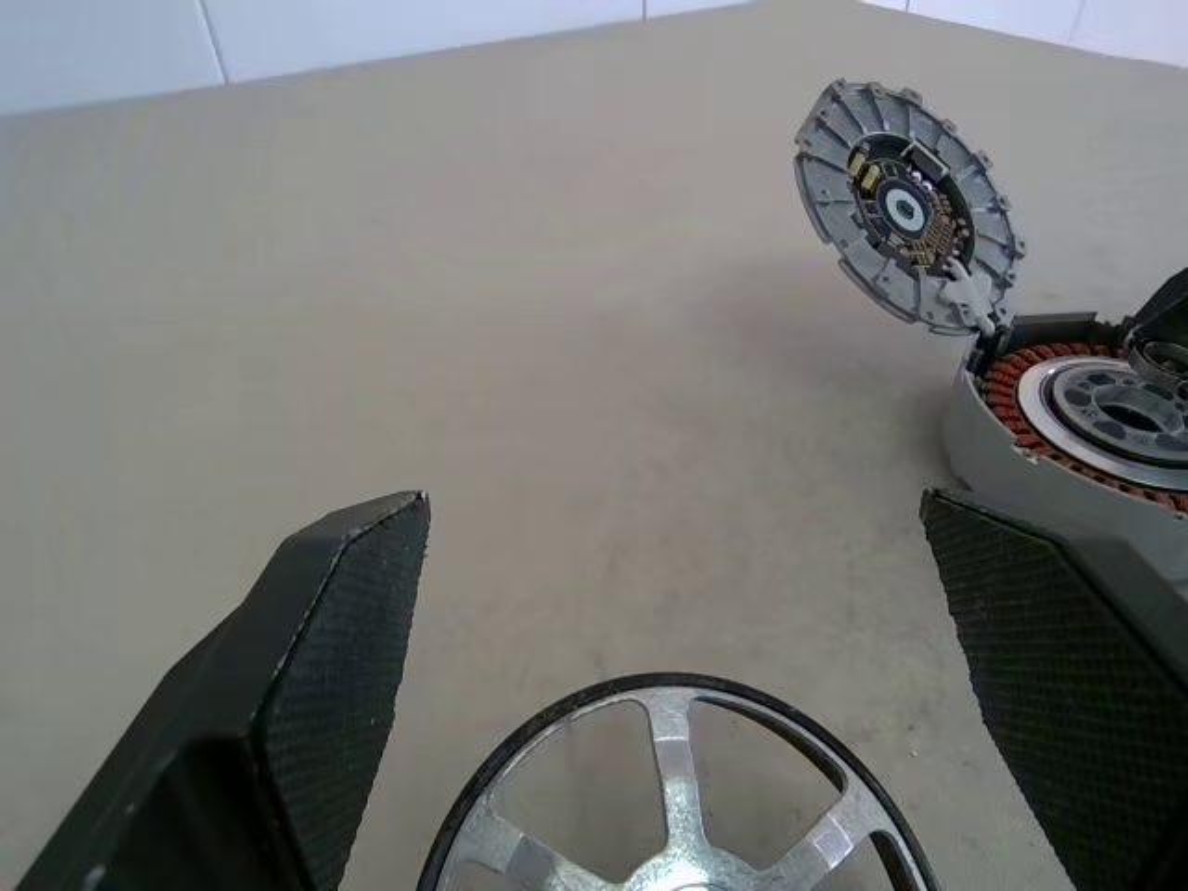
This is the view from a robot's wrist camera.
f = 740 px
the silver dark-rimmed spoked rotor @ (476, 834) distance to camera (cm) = 11.6
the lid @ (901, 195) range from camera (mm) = 226
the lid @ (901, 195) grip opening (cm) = 5.1
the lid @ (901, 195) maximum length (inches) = 3.4
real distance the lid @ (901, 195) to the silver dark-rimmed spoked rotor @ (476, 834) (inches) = 8.3
